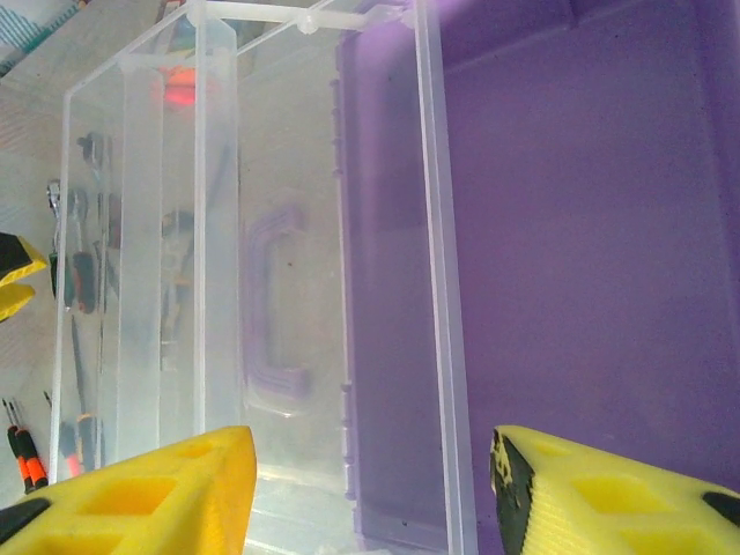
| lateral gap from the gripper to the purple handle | Left by 57 millimeters. |
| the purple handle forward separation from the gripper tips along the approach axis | 183 millimeters. |
